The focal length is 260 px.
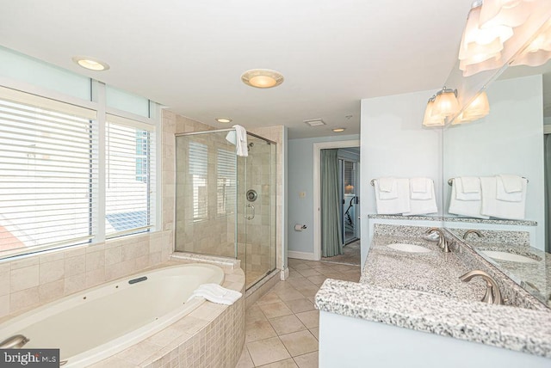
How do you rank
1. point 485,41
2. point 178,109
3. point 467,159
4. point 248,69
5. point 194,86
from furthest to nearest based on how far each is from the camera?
point 178,109 → point 194,86 → point 248,69 → point 467,159 → point 485,41

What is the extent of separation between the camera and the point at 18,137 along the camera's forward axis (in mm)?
1763

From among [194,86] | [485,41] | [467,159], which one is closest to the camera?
[485,41]

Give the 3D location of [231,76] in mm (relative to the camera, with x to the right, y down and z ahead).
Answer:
(-354, -864, 2041)

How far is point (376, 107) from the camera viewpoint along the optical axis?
8.18ft

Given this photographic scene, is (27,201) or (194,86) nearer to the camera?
(27,201)

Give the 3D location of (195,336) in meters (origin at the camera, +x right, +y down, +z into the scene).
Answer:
(-0.46, 0.87, 1.46)

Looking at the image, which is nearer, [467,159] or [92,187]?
[467,159]

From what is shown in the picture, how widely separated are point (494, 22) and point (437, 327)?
3.32 feet

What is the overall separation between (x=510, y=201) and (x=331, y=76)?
1426 millimetres

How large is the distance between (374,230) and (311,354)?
3.86ft

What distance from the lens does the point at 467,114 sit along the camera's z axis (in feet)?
5.26

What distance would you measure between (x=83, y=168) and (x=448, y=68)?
298 centimetres

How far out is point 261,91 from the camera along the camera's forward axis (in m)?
2.39

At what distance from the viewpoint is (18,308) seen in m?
1.75

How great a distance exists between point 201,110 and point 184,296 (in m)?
2.02

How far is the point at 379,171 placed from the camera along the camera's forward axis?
2.44 m

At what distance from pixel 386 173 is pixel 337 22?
4.87 ft

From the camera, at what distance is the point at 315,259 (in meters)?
4.64

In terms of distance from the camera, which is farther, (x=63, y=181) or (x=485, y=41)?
(x=63, y=181)

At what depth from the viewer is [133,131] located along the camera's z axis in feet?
8.69

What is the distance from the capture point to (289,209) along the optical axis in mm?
4887

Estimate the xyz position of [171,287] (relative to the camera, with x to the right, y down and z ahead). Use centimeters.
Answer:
(-102, 102, 252)
